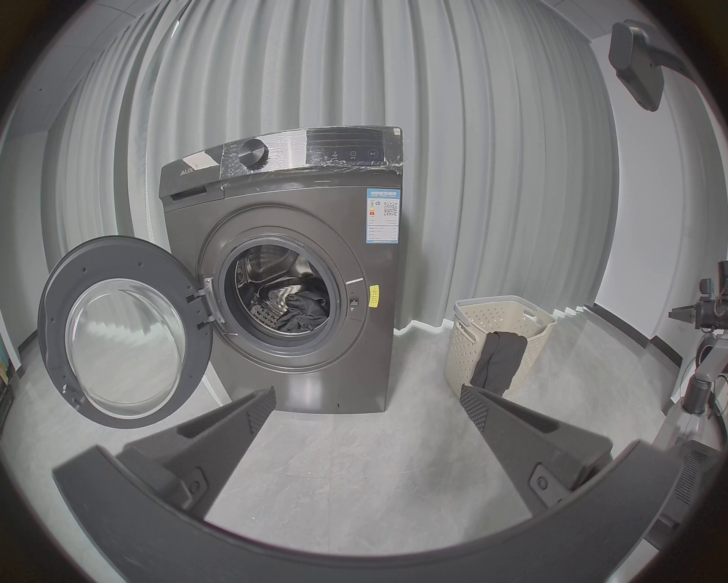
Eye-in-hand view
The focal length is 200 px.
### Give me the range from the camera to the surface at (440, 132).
0.76 m.

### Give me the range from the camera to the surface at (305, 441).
0.54 m.

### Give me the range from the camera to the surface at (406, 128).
0.72 m.

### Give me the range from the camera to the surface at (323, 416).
0.64 m.

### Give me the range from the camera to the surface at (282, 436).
0.55 m.

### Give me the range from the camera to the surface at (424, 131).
0.76 m.

